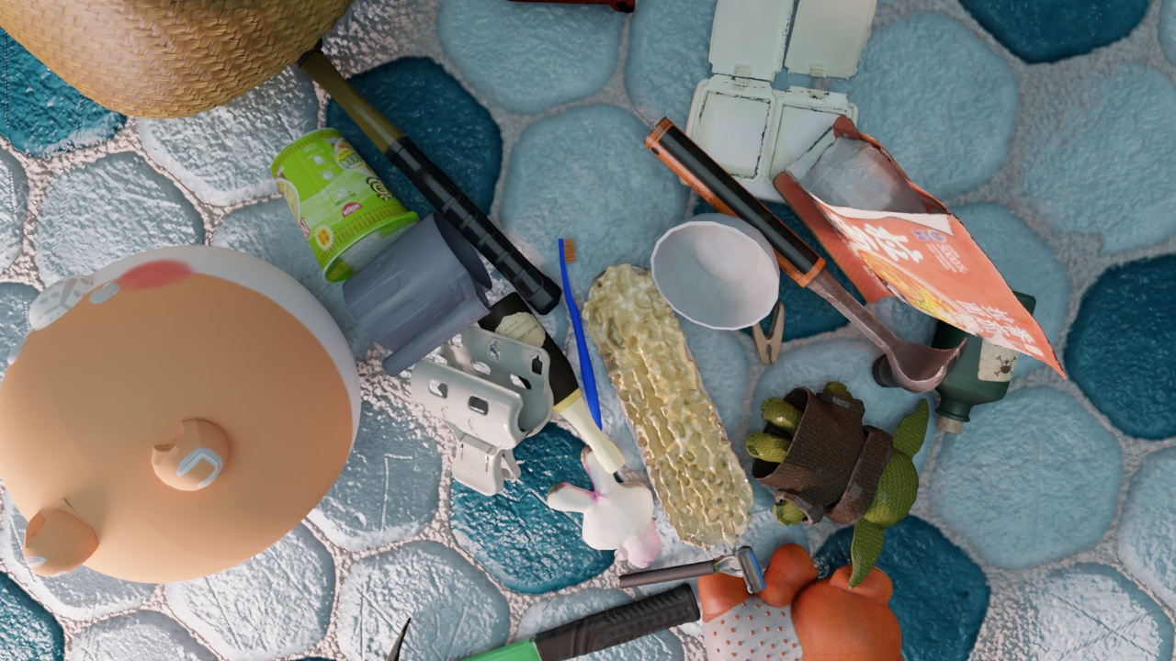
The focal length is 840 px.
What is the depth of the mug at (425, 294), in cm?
72.8
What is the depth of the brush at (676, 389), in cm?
75.4
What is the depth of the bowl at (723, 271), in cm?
68.7
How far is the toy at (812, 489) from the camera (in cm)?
74.0
